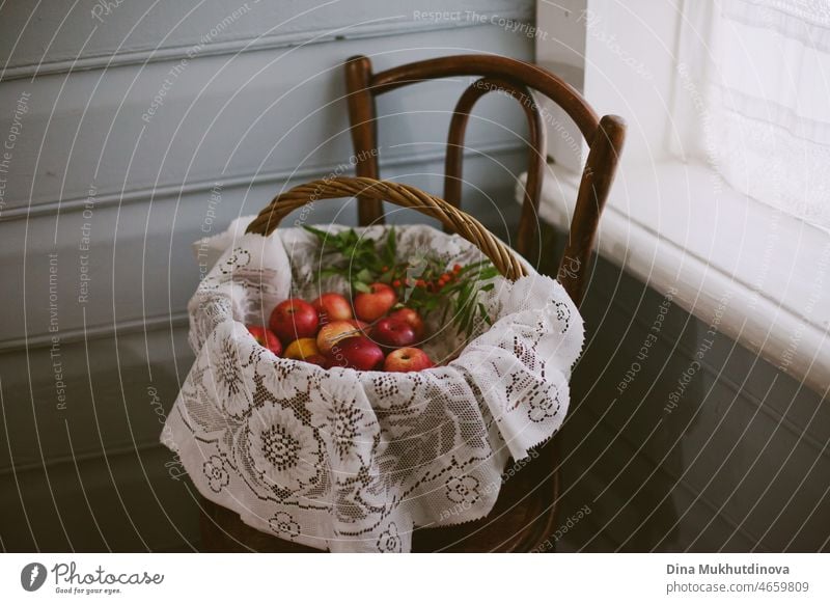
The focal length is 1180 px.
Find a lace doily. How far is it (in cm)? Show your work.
Pixel: (364, 418)
Opposite edges: (168, 418), (566, 390)
Apparent size = sqrt((566 - 168)^2 + (418 - 390)^2) = 399 px
True size ≈ 42.3 cm
Depth = focal length * true size / apparent size = 1180 * 42.3 / 399 = 125.1 cm
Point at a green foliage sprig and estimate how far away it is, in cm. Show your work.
Pixel: (409, 275)
Opposite edges: (303, 227), (486, 308)
Apparent size = sqrt((486 - 303)^2 + (308 - 227)^2) = 200 px
True size ≈ 25.2 cm
Depth = focal length * true size / apparent size = 1180 * 25.2 / 200 = 148.7 cm
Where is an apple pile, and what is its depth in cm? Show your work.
Pixel: (348, 331)
Opposite edges: (248, 327), (422, 337)
Apparent size = sqrt((422 - 248)^2 + (337 - 327)^2) = 174 px
True size ≈ 21.0 cm
Depth = focal length * true size / apparent size = 1180 * 21.0 / 174 = 142.4 cm
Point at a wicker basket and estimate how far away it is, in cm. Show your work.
Pixel: (395, 197)
Opposite edges: (281, 193), (518, 255)
Apparent size = sqrt((518 - 281)^2 + (255 - 193)^2) = 245 px
True size ≈ 26.9 cm
Depth = focal length * true size / apparent size = 1180 * 26.9 / 245 = 129.6 cm
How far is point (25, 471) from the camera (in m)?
1.660
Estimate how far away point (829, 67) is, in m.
1.348
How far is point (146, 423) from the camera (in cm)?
168.3
